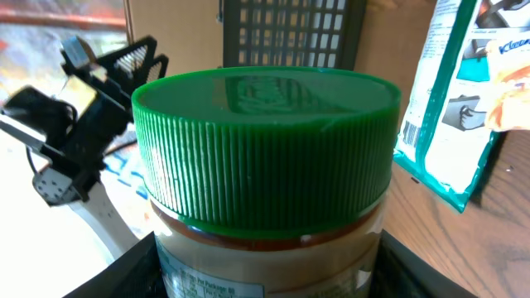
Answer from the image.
gripper line to the green lid @ x=265, y=141, vertical (wrist cam): up by 5 centimeters
viewer distance to the green lid @ x=265, y=141: 5 centimeters
